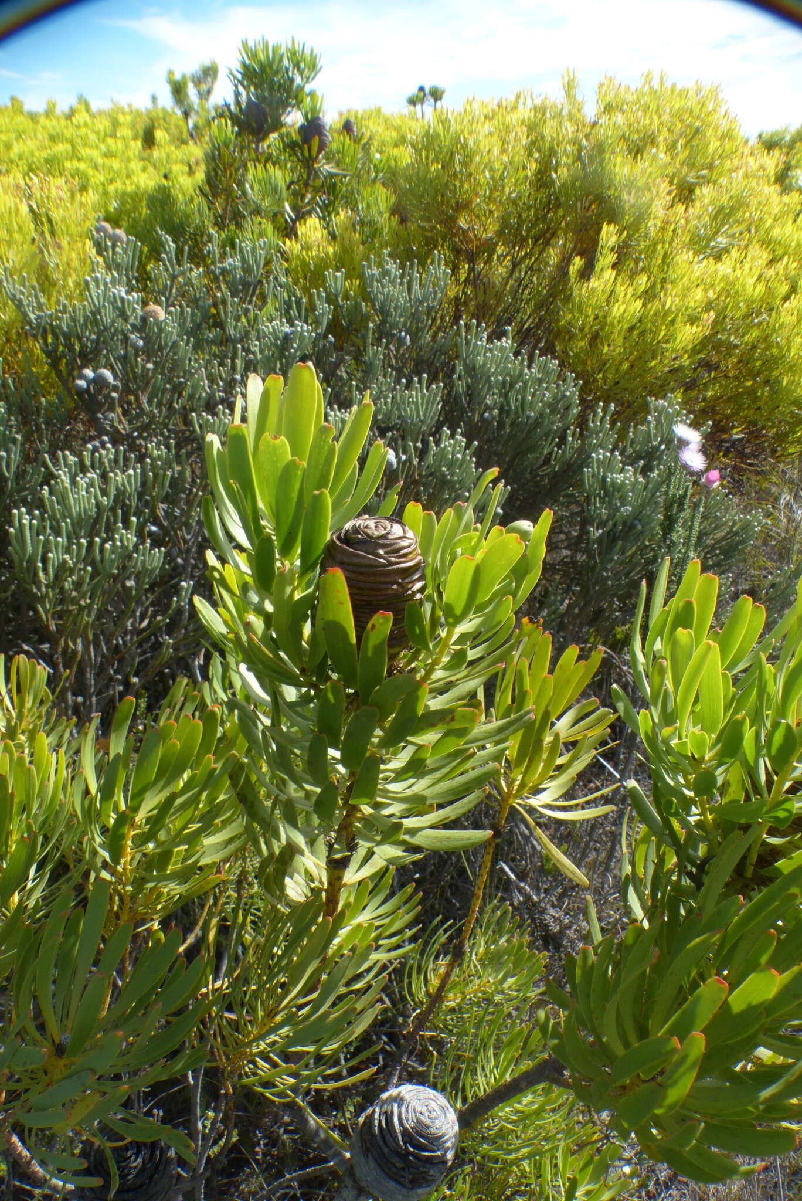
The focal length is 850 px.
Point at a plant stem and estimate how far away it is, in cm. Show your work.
Position in the image: (513, 1091)
Opposite edges: (458, 1119), (562, 1065)
Span in the image = sqrt((562 - 458)^2 + (1119 - 1065)^2) = 117 px
True span: about 5.1 cm
Depth = focal length * true span / span in the image = 850 * 5.1 / 117 = 37.1 cm
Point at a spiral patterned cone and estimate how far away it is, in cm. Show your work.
Position in the image: (379, 572)
Opposite edges: (362, 518), (403, 648)
Span in the image = sqrt((403 - 362)^2 + (648 - 518)^2) = 136 px
True span: about 4.8 cm
Depth = focal length * true span / span in the image = 850 * 4.8 / 136 = 30.0 cm
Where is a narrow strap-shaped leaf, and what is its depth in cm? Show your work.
Position in the image: (352, 442)
Opposite edges: (333, 495), (366, 396)
Span in the image = sqrt((366 - 333)^2 + (495 - 396)^2) = 104 px
True span: about 3.9 cm
Depth = focal length * true span / span in the image = 850 * 3.9 / 104 = 31.9 cm
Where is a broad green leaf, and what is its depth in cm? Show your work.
Position in the image: (337, 624)
Opposite edges: (329, 568), (348, 687)
Span in the image = sqrt((348 - 329)^2 + (687 - 568)^2) = 121 px
True span: about 3.9 cm
Depth = focal length * true span / span in the image = 850 * 3.9 / 121 = 27.4 cm
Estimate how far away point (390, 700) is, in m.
0.285
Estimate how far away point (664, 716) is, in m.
0.314
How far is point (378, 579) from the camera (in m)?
0.295
